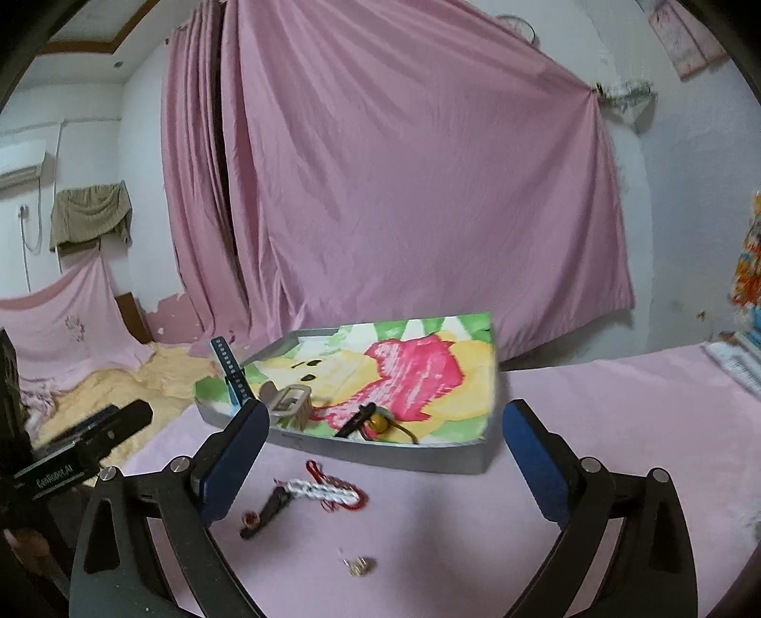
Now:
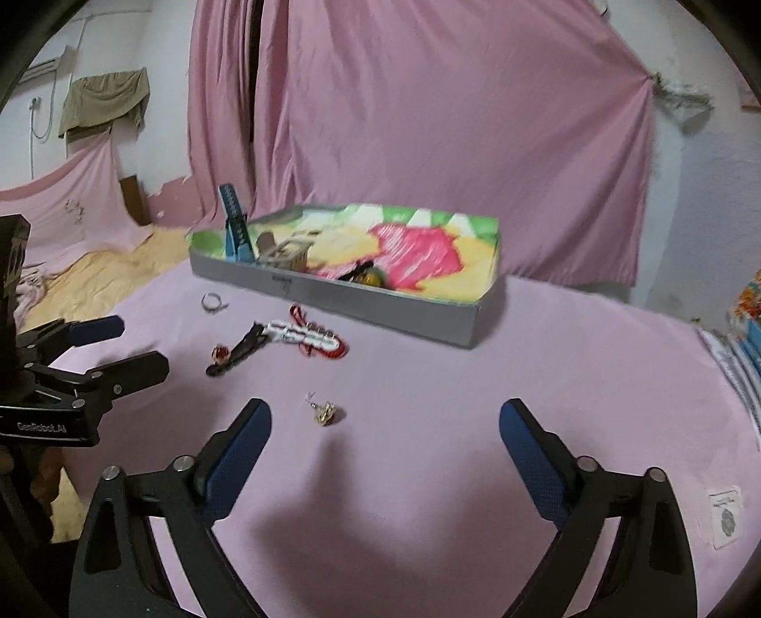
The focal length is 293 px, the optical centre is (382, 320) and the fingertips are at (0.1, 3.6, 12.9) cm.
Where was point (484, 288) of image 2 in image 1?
[488, 401]
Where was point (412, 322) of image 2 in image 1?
[423, 464]
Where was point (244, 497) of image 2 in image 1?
out of view
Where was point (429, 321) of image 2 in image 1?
[439, 461]
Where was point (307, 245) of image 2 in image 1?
[307, 391]
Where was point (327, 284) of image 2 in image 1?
[336, 441]
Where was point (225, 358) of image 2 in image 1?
[255, 522]
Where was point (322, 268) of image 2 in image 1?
[328, 408]
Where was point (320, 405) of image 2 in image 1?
[351, 560]
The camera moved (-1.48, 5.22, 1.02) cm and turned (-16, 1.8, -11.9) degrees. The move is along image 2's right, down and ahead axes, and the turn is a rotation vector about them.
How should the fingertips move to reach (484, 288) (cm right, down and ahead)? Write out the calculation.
In image 1: (488, 401)
Lens distortion: too large to triangulate
Estimated depth ≈ 28.1 cm
Right of the camera ≈ 10.3 cm
Down from the camera ≈ -3.2 cm
From the fingertips = (right, down, depth) − fingertips = (10.3, -3.2, 28.1) − (0.1, 3.6, 12.9) = (10.2, -6.8, 15.2) cm
Would closing now pinch that exact spot? no
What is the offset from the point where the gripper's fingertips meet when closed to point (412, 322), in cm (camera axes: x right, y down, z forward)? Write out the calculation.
In image 1: (423, 464)
Lens distortion: too large to triangulate
Estimated depth ≈ 21.8 cm
Right of the camera = (x − centre x) × depth ÷ focal length = (412 − 382) × 21.8 ÷ 293 = 2.2 cm
Down from the camera = (y − centre y) × depth ÷ focal length = (322 − 320) × 21.8 ÷ 293 = 0.1 cm
From the fingertips = (right, down, depth) − fingertips = (2.2, 0.1, 21.8) − (0.1, 3.6, 12.9) = (2.1, -3.5, 8.9) cm
Would closing now pinch that exact spot? no
